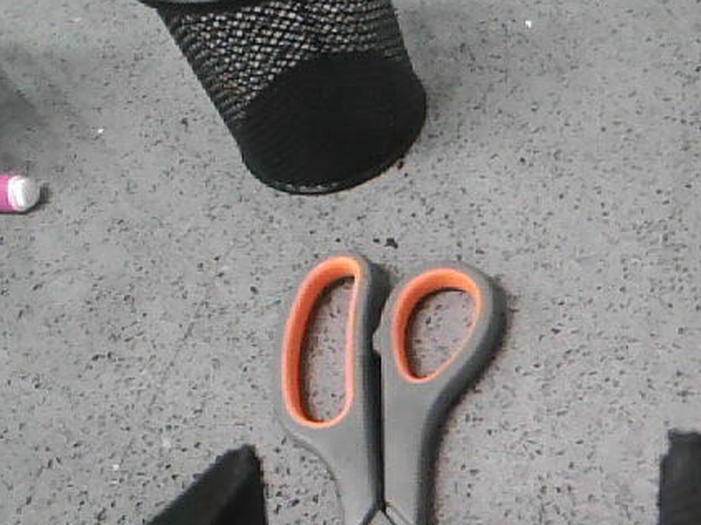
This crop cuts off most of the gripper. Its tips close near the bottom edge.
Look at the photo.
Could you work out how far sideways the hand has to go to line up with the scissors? Roughly 0.028 m left for the scissors.
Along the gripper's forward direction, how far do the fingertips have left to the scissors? The scissors are 0.119 m ahead.
